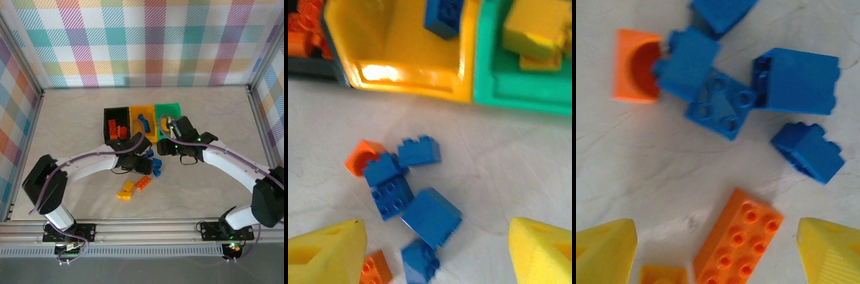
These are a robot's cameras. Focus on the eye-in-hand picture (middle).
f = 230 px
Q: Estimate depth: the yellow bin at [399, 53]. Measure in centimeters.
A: Approximately 24.7 centimeters.
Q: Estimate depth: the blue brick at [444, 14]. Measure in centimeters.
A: Approximately 20.8 centimeters.
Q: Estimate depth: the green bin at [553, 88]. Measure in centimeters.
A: Approximately 16.5 centimeters.
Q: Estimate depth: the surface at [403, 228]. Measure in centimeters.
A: Approximately 23.3 centimeters.
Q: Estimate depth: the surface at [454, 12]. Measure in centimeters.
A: Approximately 21.4 centimeters.
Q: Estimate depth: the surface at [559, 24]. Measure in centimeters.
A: Approximately 16.3 centimeters.
